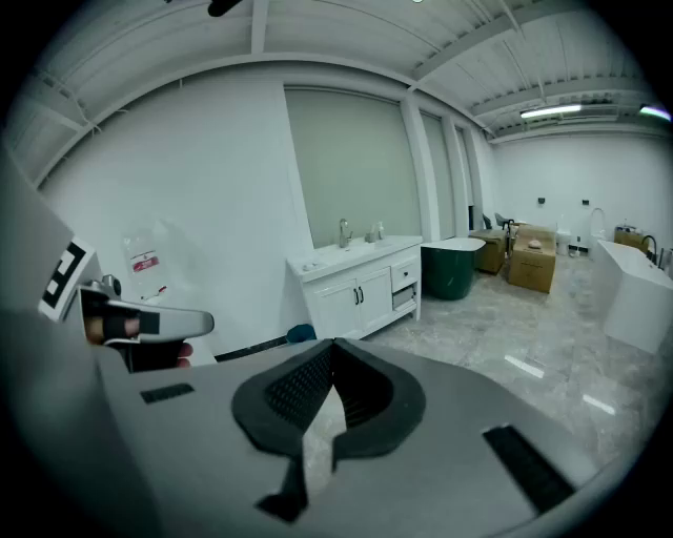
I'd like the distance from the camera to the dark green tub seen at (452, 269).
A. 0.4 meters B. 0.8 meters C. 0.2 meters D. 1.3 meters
D

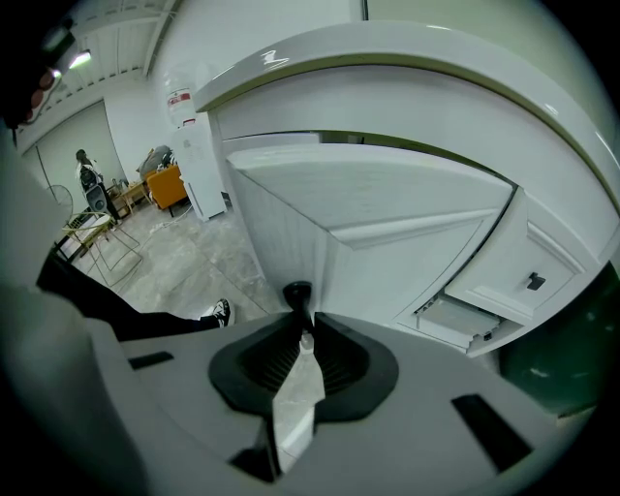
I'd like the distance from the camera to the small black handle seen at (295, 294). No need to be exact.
0.1 meters.

